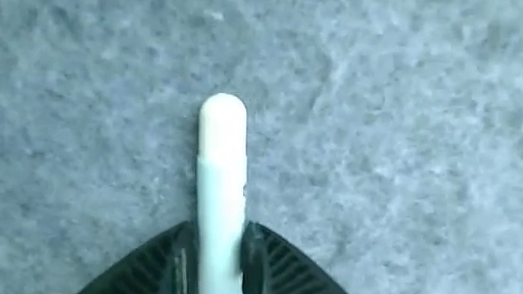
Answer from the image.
1. What's the grasp width for the white eraser located at x=224, y=116?
around 1.1 centimetres
2. Give the depth of the white eraser located at x=224, y=116 relative to the camera.
around 11.0 centimetres
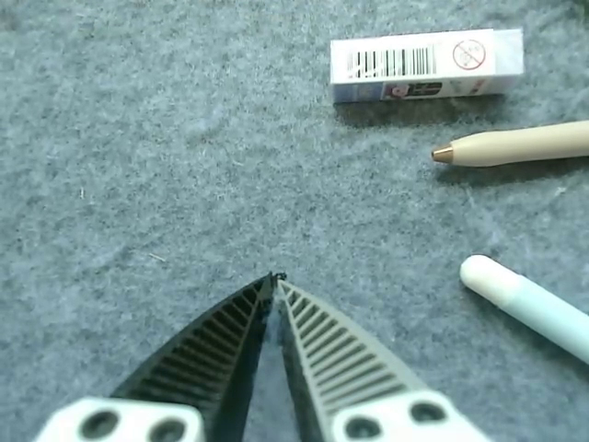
3. What's the grasp width for the small white barcoded eraser box?
around 2.0 centimetres
4. Give the depth of the white marker relative to the camera.
around 12.1 centimetres
